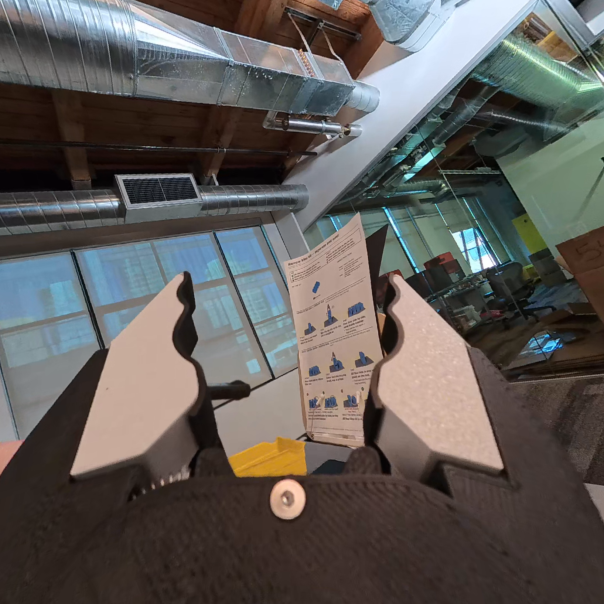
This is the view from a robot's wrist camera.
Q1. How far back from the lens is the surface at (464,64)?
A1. I'd say 85.6 inches.

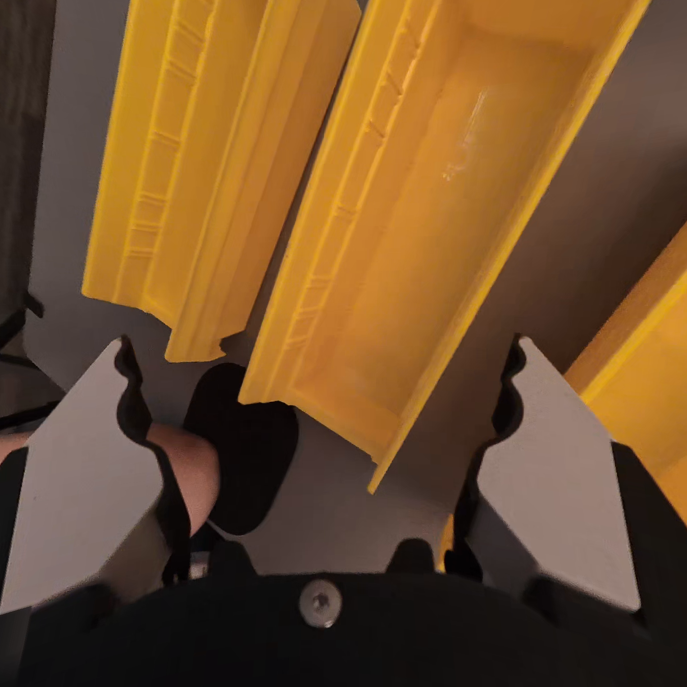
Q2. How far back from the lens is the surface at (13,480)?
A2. I'd say 2.7 inches.

